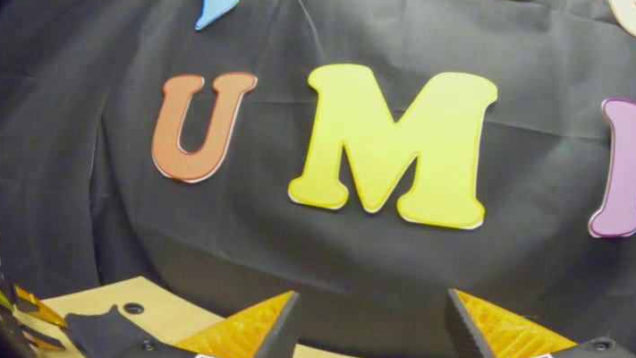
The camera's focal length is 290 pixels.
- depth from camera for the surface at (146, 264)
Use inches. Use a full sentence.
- In this image, the depth of the surface at (146, 264) is roughly 24.9in.
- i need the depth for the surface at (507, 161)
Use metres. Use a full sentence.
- Relative to the camera, the surface at (507, 161) sits at a depth of 0.374m.
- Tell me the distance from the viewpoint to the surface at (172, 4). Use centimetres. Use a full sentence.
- The estimated depth of the surface at (172, 4) from the camera is 56.3cm.
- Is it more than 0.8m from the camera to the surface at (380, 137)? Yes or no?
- no
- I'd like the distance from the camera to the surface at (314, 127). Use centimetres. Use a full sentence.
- Along the camera's viewing axis, the surface at (314, 127) is 49.5cm out.
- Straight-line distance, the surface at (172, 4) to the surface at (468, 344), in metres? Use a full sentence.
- The segment joining the surface at (172, 4) and the surface at (468, 344) has a length of 0.905m.
